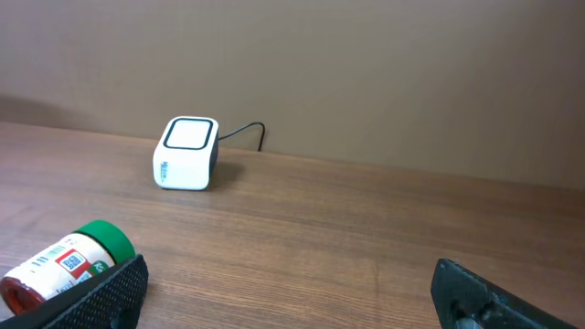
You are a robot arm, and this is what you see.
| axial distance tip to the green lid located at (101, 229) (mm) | 161 |
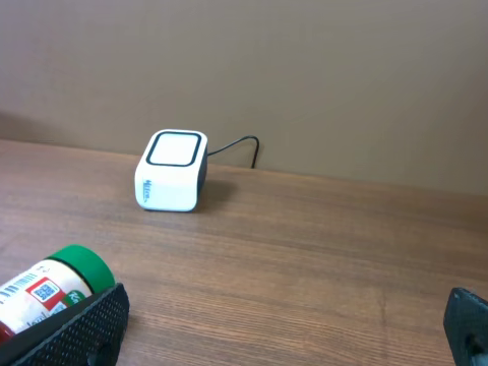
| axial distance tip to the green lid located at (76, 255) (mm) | 161 |
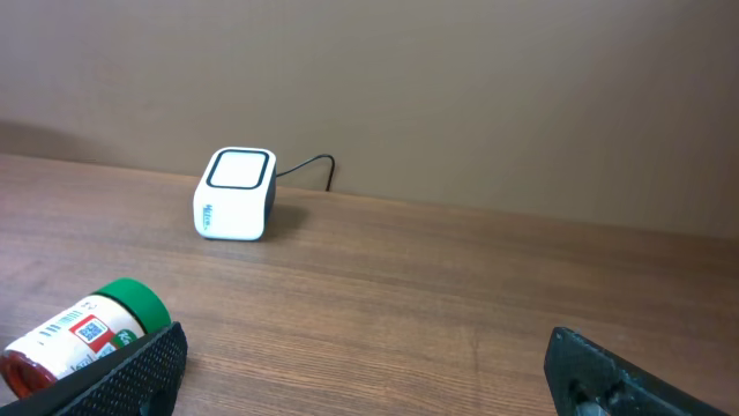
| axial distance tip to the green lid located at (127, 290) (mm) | 161 |
